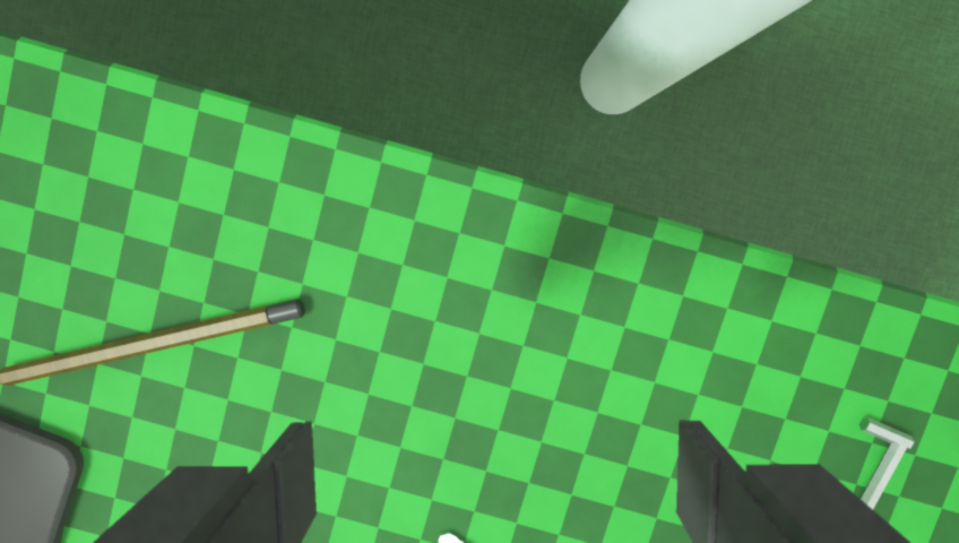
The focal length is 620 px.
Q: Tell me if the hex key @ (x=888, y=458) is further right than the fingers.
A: yes
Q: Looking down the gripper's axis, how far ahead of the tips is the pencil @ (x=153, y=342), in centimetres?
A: The gripper's remaining advance to be level with the pencil @ (x=153, y=342) is 10.4 centimetres.
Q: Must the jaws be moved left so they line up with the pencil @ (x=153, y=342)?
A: yes
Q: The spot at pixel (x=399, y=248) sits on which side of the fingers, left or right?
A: To reach the spot at pixel (x=399, y=248), the hand has to go left.
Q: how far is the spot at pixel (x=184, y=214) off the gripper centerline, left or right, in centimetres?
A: To be in line with the spot at pixel (x=184, y=214), the fingertips should slide 12.7 centimetres to the left.
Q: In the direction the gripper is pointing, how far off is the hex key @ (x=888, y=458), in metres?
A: In the gripper's forward direction, the gap from the tips to the hex key @ (x=888, y=458) measures 0.106 metres.
